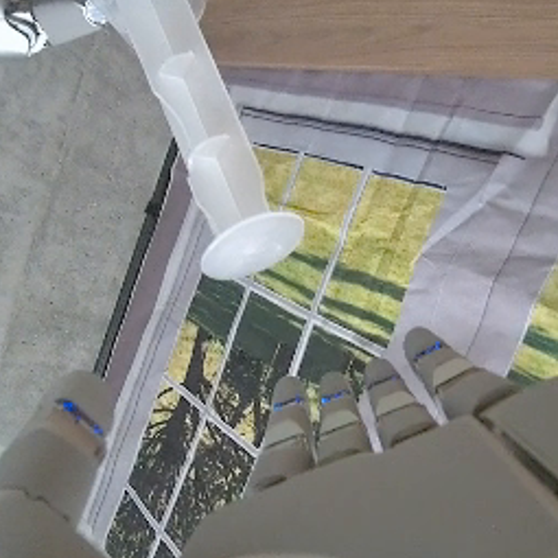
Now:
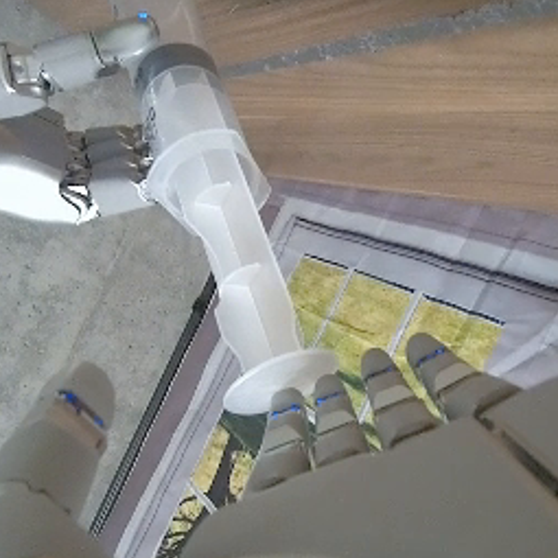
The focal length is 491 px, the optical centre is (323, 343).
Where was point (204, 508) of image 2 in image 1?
[182, 397]
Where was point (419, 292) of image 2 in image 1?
[367, 168]
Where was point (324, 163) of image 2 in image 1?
[267, 43]
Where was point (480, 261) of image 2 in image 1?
[423, 132]
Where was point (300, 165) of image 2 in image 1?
[243, 47]
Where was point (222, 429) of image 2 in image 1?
[190, 324]
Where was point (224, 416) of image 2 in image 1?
[190, 311]
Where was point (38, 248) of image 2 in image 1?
out of view
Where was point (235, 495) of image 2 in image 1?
[209, 380]
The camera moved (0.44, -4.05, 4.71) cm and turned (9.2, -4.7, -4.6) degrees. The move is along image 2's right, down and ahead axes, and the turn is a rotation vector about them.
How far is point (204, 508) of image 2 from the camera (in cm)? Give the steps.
Same point in image 1: (182, 397)
Lens distortion: small, but non-square pixels can throw off triangulation
Depth ≈ 77.3 cm
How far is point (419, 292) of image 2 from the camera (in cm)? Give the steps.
Same point in image 1: (367, 168)
Lens distortion: small, but non-square pixels can throw off triangulation
Depth ≈ 62.9 cm
